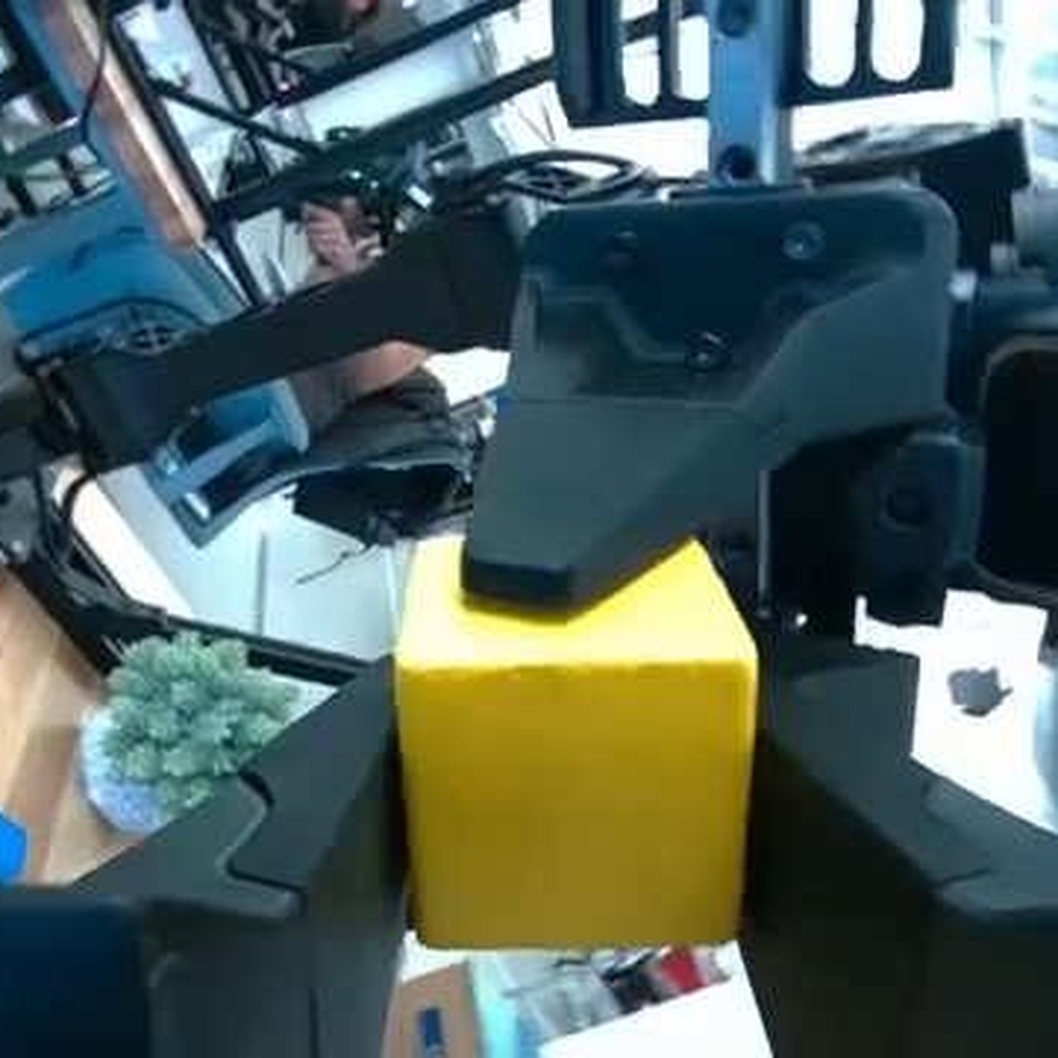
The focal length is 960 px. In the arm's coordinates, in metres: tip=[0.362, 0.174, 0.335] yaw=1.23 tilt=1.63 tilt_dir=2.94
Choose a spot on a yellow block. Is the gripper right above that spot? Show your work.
Yellow block: pixel (580, 747)
Going straight down, the gripper lands: left of the picture
Offset right in the picture ≈ -0.006 m, after correcting for the viewing angle (in raw pixels, the point is right of the landing spot)
Offset up in the picture ≈ -0.026 m
Picture right, in the arm's axes = (cos(yaw), sin(yaw)) = (cos(1.23), sin(1.23)) = (0.334, 0.942)
Picture up, in the arm's axes = (-sin(yaw), cos(yaw)) = (-0.942, 0.334)
Move = offset right × picture right + offset up × picture up = -0.006 × (0.334, 0.942) + (-0.026) × (-0.942, 0.334) = (0.022, -0.014) m
New position = tip + move = (0.362, 0.174) + (0.022, -0.014) = (0.384, 0.160) m
Length of the move = √(0.022² + (-0.014)²) = 0.026 m
Lined up (within 0.02 m)? 0.026 ≥ 0.02, so no
